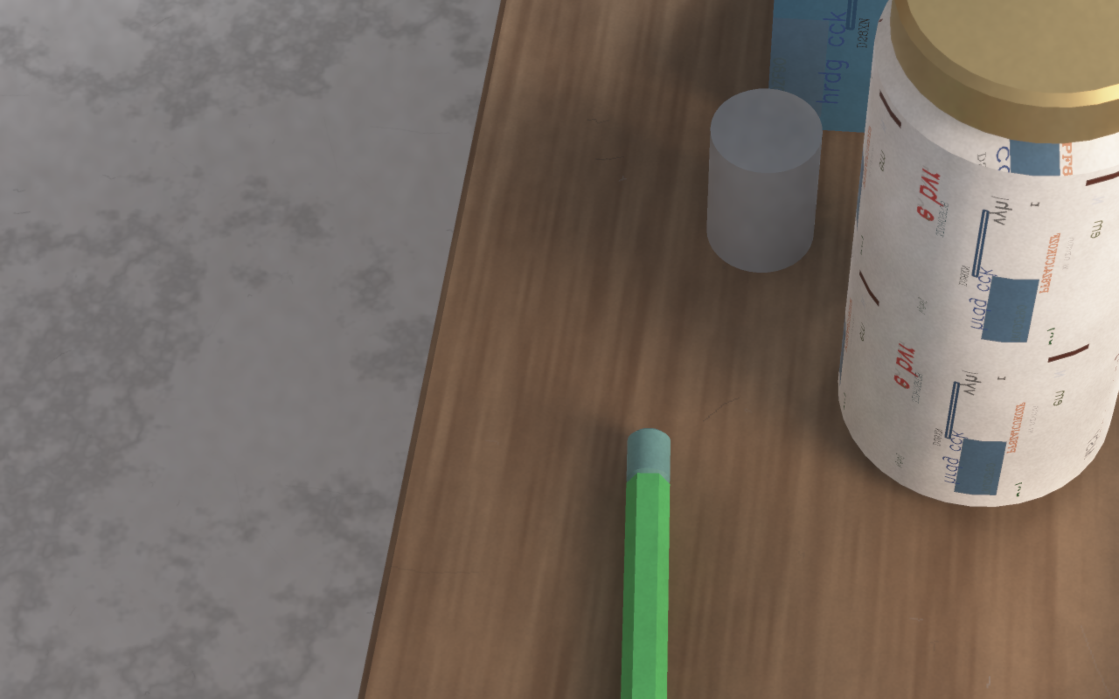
Distance of the surface at (1068,131) from the lens? Use millimeters. Tell me briefly.
=> The estimated depth of the surface at (1068,131) from the camera is 534mm.
Distance of the surface at (879,165) from the lens? Use millimeters. Tell me briefly.
=> The estimated depth of the surface at (879,165) from the camera is 574mm.
Distance of the cylinder at (763,179) from the lens? Use millimeters. Tell me briefly.
=> The estimated depth of the cylinder at (763,179) from the camera is 662mm.
